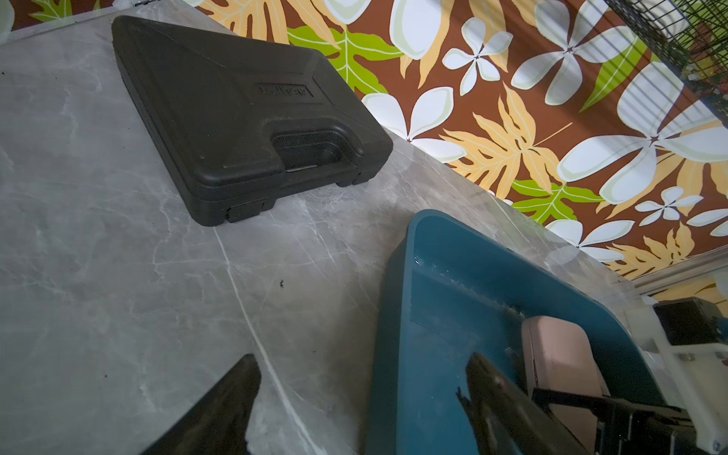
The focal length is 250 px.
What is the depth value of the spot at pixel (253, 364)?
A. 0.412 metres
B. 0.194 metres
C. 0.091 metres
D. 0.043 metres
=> C
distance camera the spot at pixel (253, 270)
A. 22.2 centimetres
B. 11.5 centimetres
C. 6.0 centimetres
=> A
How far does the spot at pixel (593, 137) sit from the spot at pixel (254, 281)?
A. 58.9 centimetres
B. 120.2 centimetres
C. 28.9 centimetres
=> A
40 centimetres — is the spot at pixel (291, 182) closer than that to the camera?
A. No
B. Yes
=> B
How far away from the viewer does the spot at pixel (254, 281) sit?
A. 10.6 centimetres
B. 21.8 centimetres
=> B
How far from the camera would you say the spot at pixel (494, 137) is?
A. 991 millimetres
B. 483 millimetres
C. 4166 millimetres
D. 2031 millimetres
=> B
